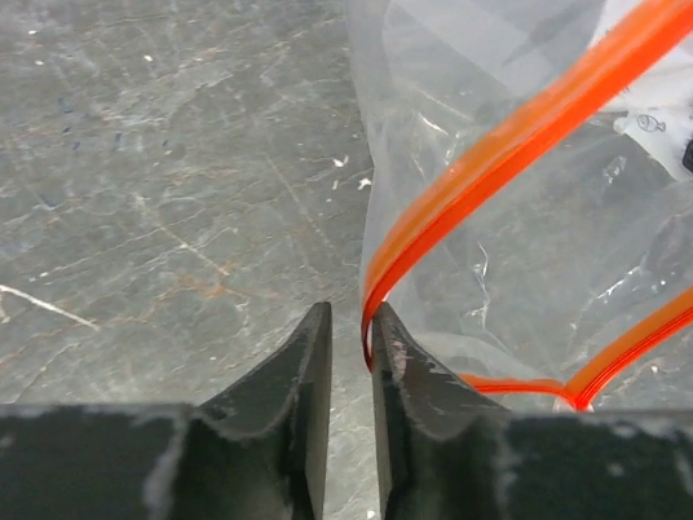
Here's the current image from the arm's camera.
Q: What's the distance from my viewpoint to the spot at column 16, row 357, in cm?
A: Roughly 31.8 cm.
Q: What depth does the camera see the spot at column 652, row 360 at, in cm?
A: Roughly 40.0 cm.
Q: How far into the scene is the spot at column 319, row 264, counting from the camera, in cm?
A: It's about 36.4 cm away.
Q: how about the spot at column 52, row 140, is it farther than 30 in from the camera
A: No
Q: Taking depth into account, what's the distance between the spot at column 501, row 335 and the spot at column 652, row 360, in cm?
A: roughly 13.4 cm
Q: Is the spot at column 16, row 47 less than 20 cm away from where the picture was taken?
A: No
